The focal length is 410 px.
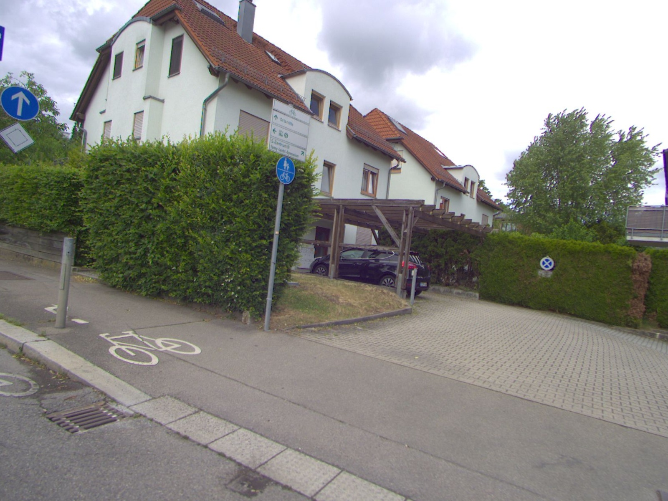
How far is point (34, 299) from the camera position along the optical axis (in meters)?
7.23

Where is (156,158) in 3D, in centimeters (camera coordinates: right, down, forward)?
(-332, -165, 781)

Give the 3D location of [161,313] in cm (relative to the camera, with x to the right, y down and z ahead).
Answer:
(-299, 105, 719)

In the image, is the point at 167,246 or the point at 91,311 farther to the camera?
the point at 167,246

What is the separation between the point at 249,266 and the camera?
682 cm

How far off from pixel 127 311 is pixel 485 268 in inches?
474

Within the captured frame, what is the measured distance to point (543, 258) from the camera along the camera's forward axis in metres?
13.6

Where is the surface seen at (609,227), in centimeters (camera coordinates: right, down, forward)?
(2604, -207, 3848)

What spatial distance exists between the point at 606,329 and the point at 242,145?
1121 cm

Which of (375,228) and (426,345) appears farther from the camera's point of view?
(375,228)

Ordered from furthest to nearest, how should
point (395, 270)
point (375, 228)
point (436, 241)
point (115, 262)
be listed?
1. point (375, 228)
2. point (436, 241)
3. point (395, 270)
4. point (115, 262)

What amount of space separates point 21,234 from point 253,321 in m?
9.97

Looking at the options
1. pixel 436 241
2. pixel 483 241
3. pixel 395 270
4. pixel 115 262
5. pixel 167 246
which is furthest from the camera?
pixel 436 241

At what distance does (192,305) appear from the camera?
25.8ft

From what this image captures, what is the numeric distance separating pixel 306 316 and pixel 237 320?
124cm

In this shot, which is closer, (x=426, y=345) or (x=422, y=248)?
(x=426, y=345)

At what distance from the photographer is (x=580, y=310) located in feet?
42.9

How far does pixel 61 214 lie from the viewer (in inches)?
418

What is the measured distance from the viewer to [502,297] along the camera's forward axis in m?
14.7

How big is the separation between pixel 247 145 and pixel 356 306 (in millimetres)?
4100

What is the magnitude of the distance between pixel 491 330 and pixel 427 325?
1515mm

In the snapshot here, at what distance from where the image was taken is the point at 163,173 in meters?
7.67

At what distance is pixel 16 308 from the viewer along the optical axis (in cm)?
644
